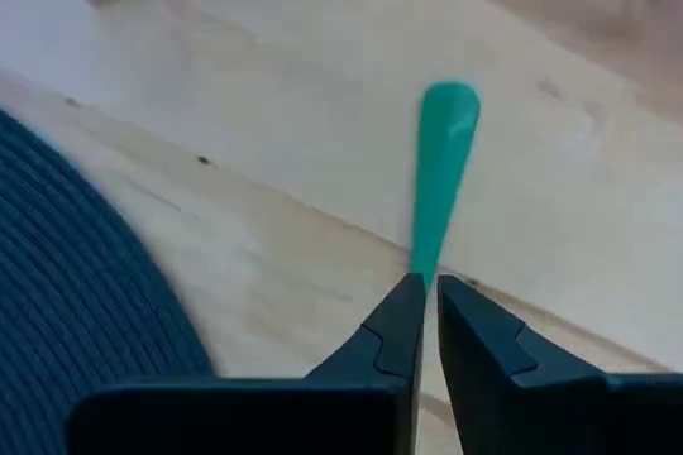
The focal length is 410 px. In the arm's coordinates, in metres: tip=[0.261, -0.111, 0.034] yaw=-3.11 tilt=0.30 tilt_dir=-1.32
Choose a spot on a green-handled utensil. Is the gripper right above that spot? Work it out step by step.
Green-handled utensil: at (439, 164)
Going straight down, the gripper lands at: (439, 270)
Error right in the image ≈ 0.000 m
Error up in the image ≈ 0.038 m
Image right, in the arm's axes = (cos(yaw), sin(yaw)) = (cos(-3.11), sin(-3.11)) = (-1.000, -0.032)
Image up, in the arm's axes = (-sin(yaw), cos(yaw)) = (0.032, -1.000)
Move = error right * image right + error up * image up = 0.000 * (-1.000, -0.032) + 0.038 * (0.032, -1.000) = (0.001, -0.038) m
Goal = tip + move = (0.261, -0.111) + (0.001, -0.038) = (0.262, -0.149) m
Distance to move = sqrt(0.001^2 + (-0.038)^2) = 0.038 m
Lined up (within 0.02 m)? 0.038 >= 0.02, so no
